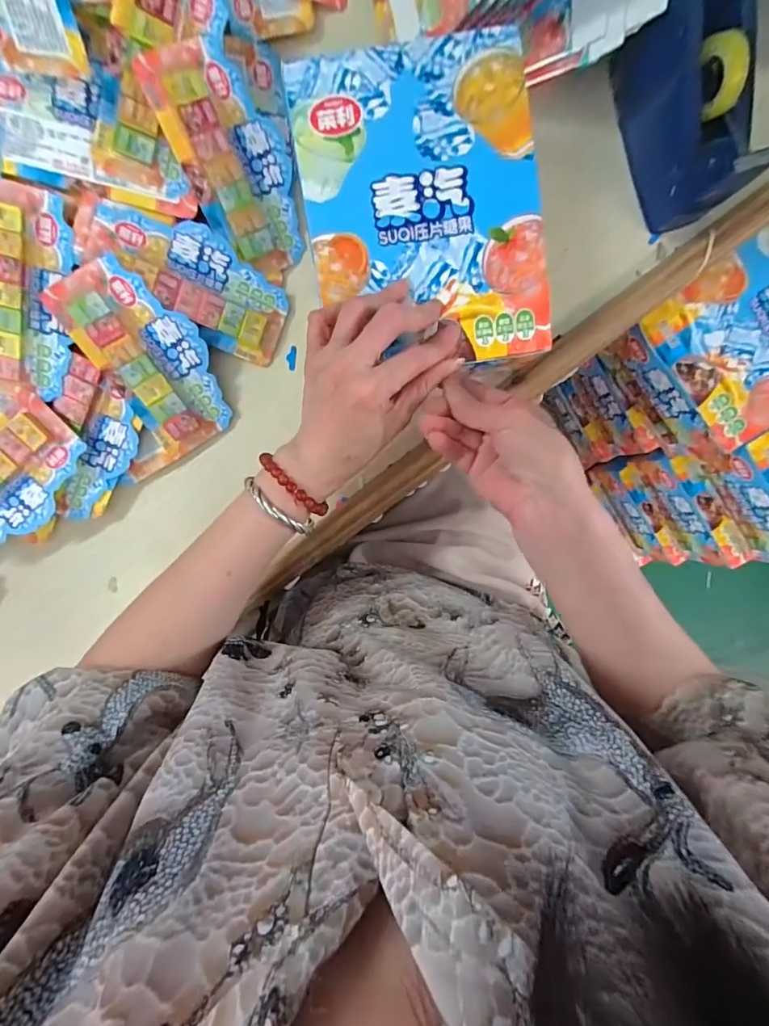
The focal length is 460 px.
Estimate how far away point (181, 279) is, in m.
0.35
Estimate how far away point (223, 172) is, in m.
0.34
